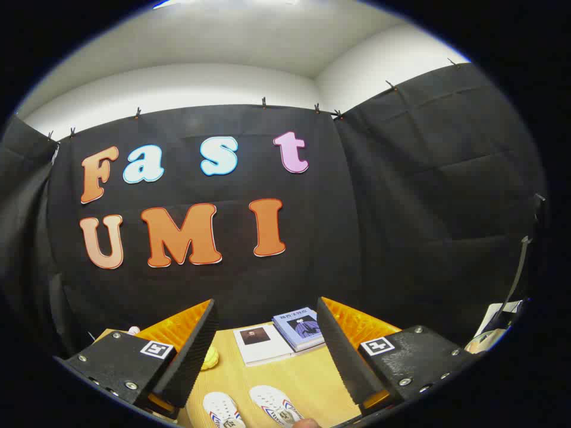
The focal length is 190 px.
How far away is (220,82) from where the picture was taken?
1.147 meters

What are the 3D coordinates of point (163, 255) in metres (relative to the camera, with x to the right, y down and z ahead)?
(-0.532, 0.209, 0.717)

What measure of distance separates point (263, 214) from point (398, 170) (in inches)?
28.95

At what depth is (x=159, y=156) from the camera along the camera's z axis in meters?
0.766

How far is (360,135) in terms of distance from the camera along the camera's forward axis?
3.424 ft

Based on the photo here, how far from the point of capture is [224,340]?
602 mm

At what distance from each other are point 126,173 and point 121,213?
0.765 feet

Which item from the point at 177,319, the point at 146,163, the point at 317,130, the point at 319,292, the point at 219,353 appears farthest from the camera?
the point at 317,130

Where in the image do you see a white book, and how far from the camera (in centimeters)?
(260, 343), 55.5 centimeters

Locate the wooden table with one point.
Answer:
(297, 380)

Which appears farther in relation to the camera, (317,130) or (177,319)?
(317,130)

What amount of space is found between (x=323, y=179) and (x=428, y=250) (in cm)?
69.4

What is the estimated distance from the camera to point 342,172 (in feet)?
3.590

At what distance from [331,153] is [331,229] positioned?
1.686ft

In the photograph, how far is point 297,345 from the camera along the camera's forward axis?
1.556 ft

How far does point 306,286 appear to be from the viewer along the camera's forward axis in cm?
91.7

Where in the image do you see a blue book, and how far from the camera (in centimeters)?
(300, 329), 56.2 centimeters

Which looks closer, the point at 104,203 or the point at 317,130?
the point at 104,203

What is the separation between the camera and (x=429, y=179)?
0.725 m

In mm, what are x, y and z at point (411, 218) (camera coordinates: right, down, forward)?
(618, 17, 814)
